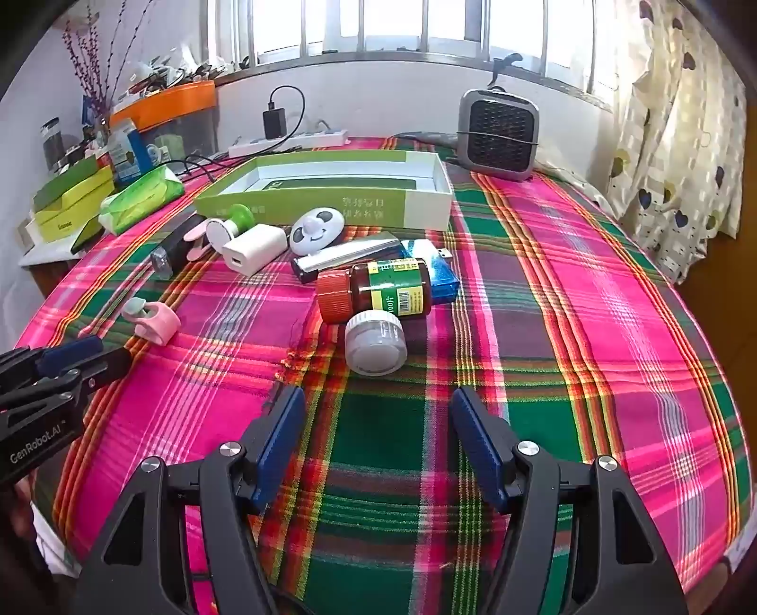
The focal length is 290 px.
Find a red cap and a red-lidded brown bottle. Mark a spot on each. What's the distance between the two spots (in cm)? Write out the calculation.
Red cap: at (332, 287), depth ≈ 14.1 cm
Red-lidded brown bottle: at (395, 287), depth ≈ 13.9 cm
Gap in the image plane ≈ 3.1 cm
Depth gap = 14.1 − 13.9 = 0.2 cm
Distance = √(gap in the image plane² + depth gap²) = √(3.1² + 0.2²) = 3.1 cm
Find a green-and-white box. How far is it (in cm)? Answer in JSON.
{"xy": [335, 180], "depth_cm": 32.3}
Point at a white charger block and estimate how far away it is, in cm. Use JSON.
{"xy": [248, 252], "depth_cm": 18.1}
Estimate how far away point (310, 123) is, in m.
0.57
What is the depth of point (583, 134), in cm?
46.6
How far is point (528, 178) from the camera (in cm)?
39.0
